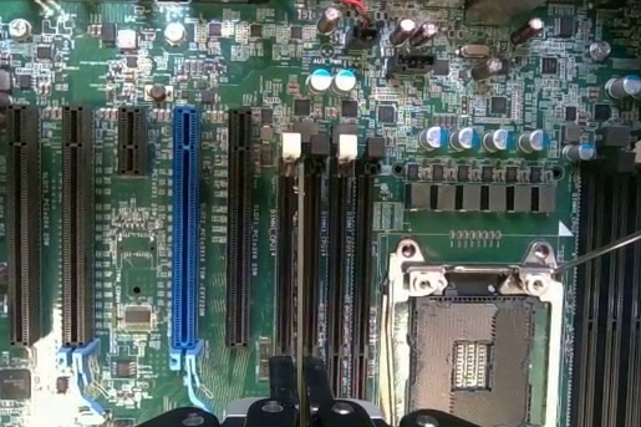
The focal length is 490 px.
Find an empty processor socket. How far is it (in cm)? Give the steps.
Pixel: (481, 354)
Endpoints: (391, 327), (560, 358)
Size in pixels = √((560 - 391)² + (358 - 327)²) = 172 px
Real size ≈ 7.3 cm
Distance = focal length · real size / size in pixels = 490 · 7.3 / 172 = 20.8 cm
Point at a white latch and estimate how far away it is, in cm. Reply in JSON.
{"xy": [291, 145], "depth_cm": 17.4}
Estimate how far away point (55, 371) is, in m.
0.192
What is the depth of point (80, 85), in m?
0.187
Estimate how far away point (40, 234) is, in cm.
18.9
